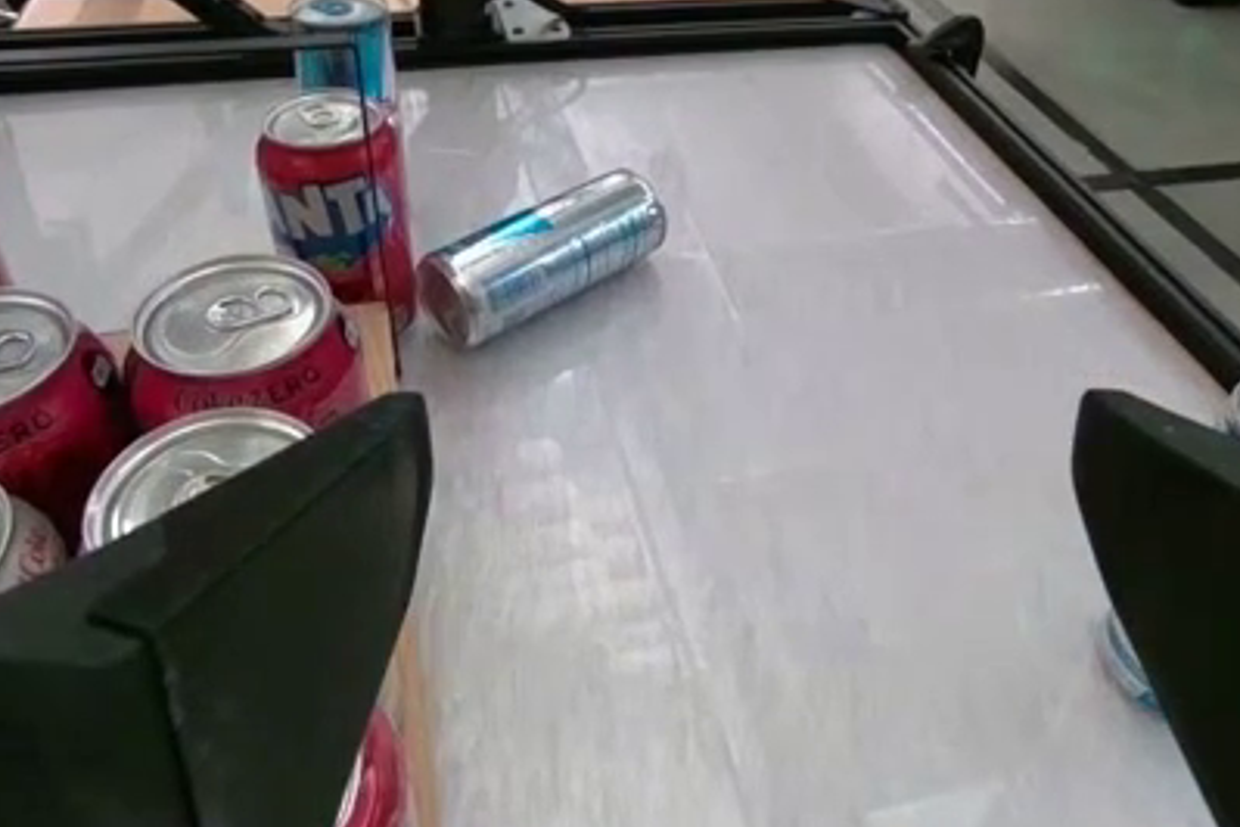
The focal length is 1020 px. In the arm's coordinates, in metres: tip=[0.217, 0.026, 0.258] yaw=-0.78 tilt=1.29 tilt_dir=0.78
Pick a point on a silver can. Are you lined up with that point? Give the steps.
Silver can: pixel (545, 253)
Spot straight below the gripper: below the picture
Gap right in the picture ≈ -0.063 m
Gap up in the picture ≈ 0.347 m
Picture right, in the arm's axes = (cos(yaw), sin(yaw)) = (cos(-0.78), sin(-0.78)) = (0.711, -0.703)
Picture up, in the arm's axes = (-sin(yaw), cos(yaw)) = (0.703, 0.711)
Move = gap right × picture right + gap up × picture up = -0.063 × (0.711, -0.703) + 0.347 × (0.703, 0.711) = (0.199, 0.291) m
Target = tip + move = (0.217, 0.026) + (0.199, 0.291) = (0.416, 0.317) m
Length of the move = √(0.199² + 0.291²) = 0.353 m
Lined up (within 0.02 m)? 0.353 ≥ 0.02, so no
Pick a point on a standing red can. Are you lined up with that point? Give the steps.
Standing red can: pixel (340, 191)
Spot straight below the gripper: below the picture
Gap right in the picture ≈ -0.150 m
Gap up in the picture ≈ 0.313 m
Picture right, in the arm's axes = (cos(yaw), sin(yaw)) = (cos(-0.78), sin(-0.78)) = (0.711, -0.703)
Picture up, in the arm's axes = (-sin(yaw), cos(yaw)) = (0.703, 0.711)
Move = gap right × picture right + gap up × picture up = -0.150 × (0.711, -0.703) + 0.313 × (0.703, 0.711) = (0.113, 0.328) m
Target = tip + move = (0.217, 0.026) + (0.113, 0.328) = (0.330, 0.354) m
Length of the move = √(0.113² + 0.328²) = 0.347 m
Lined up (within 0.02 m)? 0.347 ≥ 0.02, so no
